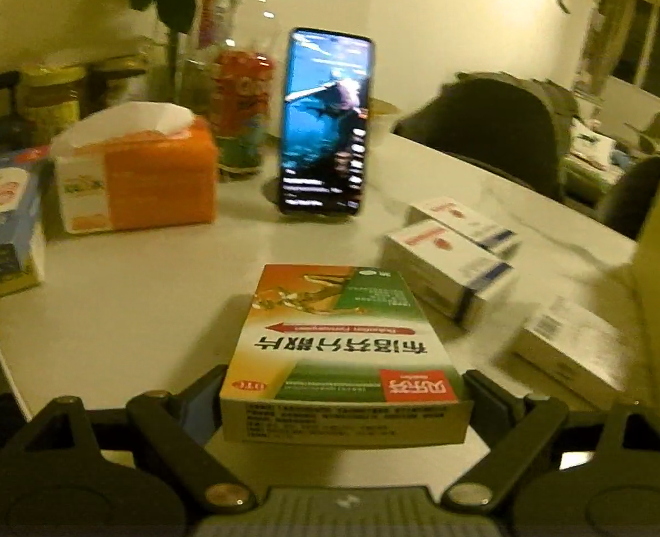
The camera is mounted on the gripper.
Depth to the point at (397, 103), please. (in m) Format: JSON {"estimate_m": 1.101}
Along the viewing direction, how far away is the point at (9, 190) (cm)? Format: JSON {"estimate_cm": 22.9}
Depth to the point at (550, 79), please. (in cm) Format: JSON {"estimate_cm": 256.2}
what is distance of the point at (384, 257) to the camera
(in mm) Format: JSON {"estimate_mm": 290}
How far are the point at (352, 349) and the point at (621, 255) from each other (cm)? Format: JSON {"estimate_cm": 40.8}
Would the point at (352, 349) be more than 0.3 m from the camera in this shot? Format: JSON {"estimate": false}
